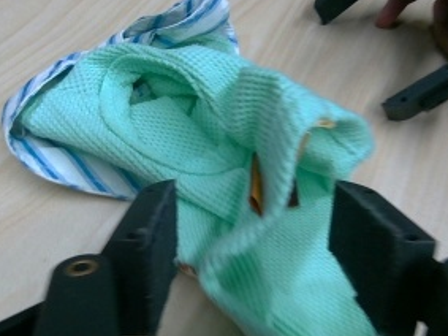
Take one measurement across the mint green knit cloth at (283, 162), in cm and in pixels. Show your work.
Real size ~ 8.1 cm
Edges: (189, 264), (336, 106)
Size in pixels = sqrt((336 - 189)**2 + (264 - 106)**2) = 216 px
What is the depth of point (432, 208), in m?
0.189
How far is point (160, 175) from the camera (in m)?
0.152
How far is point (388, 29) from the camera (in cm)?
26.6
